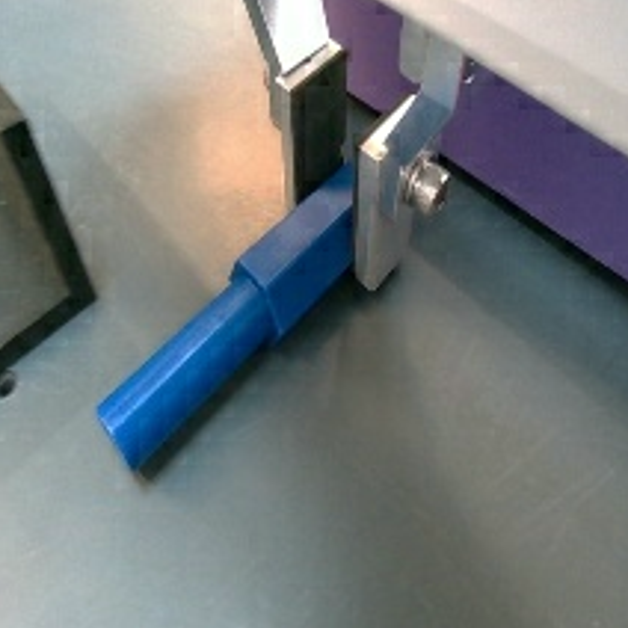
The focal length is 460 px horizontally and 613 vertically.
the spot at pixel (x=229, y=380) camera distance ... 0.131 metres
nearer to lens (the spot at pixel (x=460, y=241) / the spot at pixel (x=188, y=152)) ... The spot at pixel (x=460, y=241)
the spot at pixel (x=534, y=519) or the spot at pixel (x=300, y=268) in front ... The spot at pixel (x=534, y=519)
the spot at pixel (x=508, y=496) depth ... 0.114 metres
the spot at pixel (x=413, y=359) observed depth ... 0.134 metres
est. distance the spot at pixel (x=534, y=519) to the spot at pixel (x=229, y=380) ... 0.084 metres
